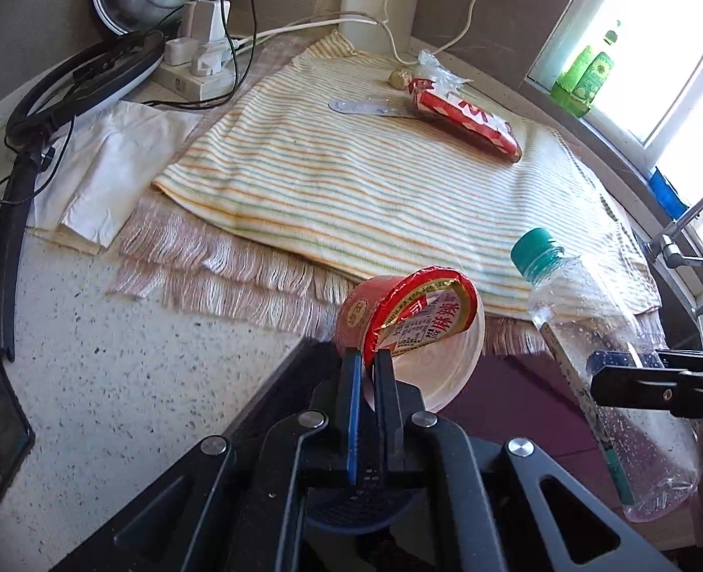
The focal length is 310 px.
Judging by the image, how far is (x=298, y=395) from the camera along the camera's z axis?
6.48 inches

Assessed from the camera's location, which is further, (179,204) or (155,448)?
(179,204)

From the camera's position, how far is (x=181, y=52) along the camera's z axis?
253 mm

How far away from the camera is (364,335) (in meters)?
0.117

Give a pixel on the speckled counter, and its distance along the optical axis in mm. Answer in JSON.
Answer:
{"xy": [125, 379], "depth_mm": 137}

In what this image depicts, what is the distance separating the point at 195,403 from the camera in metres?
0.144

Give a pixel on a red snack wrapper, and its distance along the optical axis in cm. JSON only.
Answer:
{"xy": [465, 117], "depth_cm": 31.8}

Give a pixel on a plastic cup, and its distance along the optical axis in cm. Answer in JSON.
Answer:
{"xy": [416, 333], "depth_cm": 14.6}

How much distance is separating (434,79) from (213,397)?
491 millimetres

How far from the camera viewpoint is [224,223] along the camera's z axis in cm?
19.4

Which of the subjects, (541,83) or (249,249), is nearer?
(249,249)

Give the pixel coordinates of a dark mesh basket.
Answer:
(363, 508)

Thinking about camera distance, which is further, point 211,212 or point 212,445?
point 211,212

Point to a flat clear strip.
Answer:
[363, 108]

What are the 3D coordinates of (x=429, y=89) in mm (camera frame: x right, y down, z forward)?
(93, -237, 317)

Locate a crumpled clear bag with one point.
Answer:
(434, 66)

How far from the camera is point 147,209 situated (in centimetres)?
17.8

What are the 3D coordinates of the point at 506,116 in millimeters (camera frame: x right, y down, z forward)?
(298, -329, 490)

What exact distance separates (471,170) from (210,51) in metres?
0.325

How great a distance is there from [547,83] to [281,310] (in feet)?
2.735

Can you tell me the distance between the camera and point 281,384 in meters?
0.165

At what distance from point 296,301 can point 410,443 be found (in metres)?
0.131

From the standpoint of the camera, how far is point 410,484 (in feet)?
0.212
